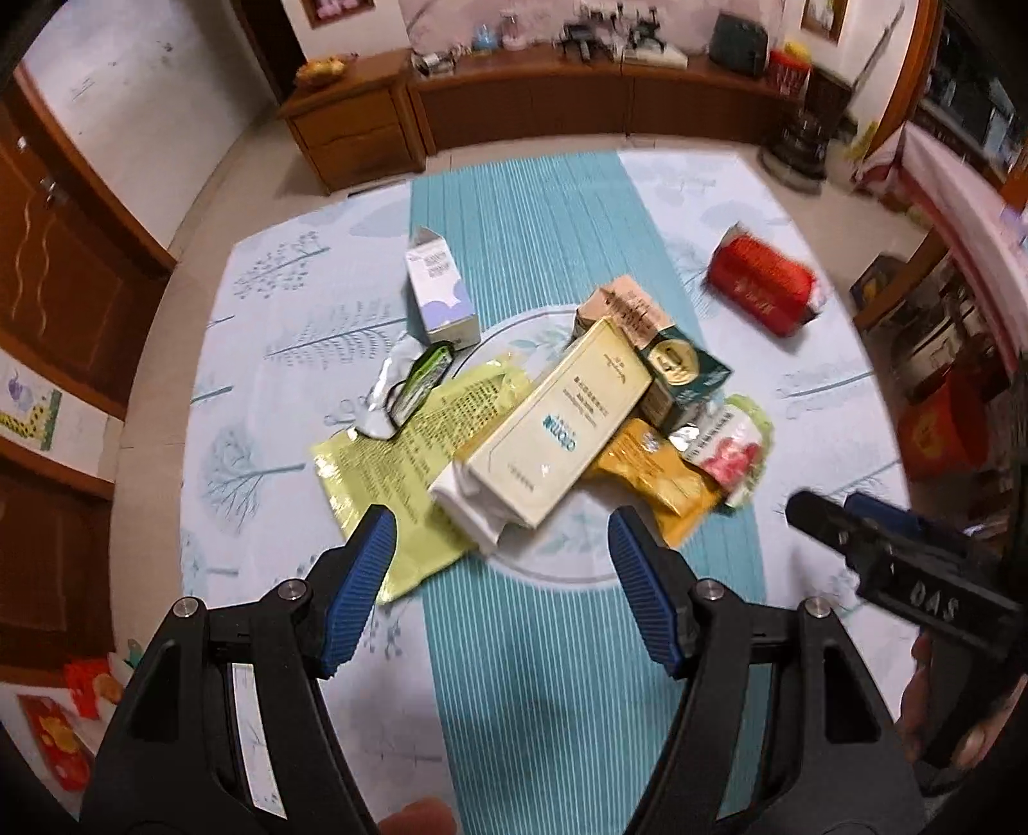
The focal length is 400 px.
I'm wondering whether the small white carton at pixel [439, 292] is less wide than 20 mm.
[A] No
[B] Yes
A
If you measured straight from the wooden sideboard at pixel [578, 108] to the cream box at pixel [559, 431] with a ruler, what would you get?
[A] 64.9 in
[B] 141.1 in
A
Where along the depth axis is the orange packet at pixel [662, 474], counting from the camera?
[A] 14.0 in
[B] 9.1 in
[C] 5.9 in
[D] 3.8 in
B
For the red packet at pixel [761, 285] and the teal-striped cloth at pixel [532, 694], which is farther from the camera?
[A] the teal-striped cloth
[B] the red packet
B
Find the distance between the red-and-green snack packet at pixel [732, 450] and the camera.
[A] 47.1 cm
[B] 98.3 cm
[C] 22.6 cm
C
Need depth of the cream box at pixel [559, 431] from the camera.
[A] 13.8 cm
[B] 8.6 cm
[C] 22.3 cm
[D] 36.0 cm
C
